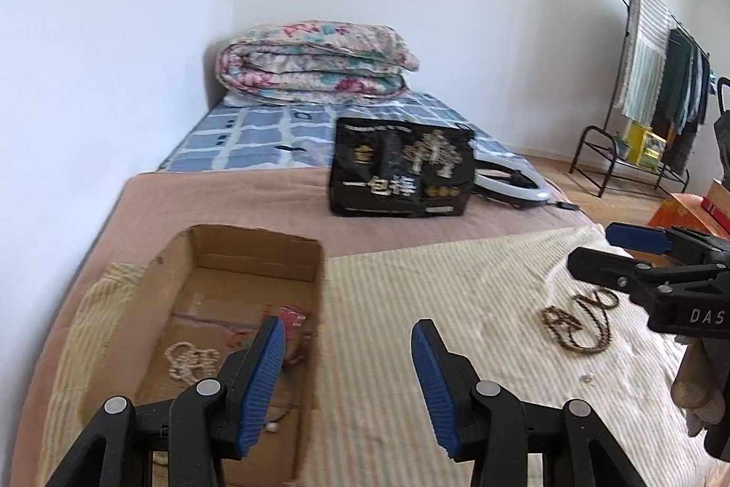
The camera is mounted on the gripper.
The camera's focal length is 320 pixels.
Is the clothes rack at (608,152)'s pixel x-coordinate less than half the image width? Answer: no
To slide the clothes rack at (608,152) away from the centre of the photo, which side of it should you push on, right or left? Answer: left
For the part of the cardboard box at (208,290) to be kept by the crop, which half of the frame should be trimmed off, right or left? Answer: right
